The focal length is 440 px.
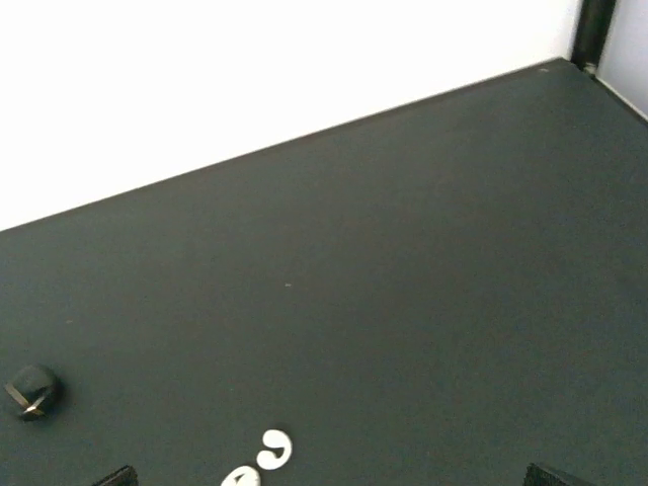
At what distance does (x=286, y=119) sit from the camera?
579 millimetres

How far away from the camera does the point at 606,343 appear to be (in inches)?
13.07

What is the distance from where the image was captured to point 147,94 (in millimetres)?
520

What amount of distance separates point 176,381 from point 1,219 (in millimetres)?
429

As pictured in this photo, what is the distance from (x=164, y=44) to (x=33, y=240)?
31.8 cm

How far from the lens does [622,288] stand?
35.6 cm

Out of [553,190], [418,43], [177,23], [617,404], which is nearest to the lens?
[617,404]

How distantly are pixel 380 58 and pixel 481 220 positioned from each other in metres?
0.245

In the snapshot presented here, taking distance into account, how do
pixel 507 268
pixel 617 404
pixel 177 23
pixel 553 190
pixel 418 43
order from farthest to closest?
pixel 418 43 → pixel 177 23 → pixel 553 190 → pixel 507 268 → pixel 617 404

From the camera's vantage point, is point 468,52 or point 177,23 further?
point 468,52

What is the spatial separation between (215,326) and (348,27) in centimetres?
36.3

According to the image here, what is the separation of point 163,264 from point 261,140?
21.7cm

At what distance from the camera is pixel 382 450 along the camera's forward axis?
0.319 meters

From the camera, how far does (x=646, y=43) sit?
487 mm

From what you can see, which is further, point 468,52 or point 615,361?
point 468,52

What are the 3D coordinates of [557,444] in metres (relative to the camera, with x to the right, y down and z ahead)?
(0.159, 0.137, 0.297)

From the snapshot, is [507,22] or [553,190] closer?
[553,190]

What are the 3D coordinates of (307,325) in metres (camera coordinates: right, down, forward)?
(-0.015, 0.075, 0.398)

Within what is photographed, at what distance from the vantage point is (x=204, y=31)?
479 millimetres

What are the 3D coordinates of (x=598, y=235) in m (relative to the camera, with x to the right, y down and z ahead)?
(0.246, -0.007, 0.392)

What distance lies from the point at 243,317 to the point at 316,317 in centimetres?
7.3

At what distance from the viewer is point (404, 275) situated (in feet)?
1.346

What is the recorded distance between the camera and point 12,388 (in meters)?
0.402
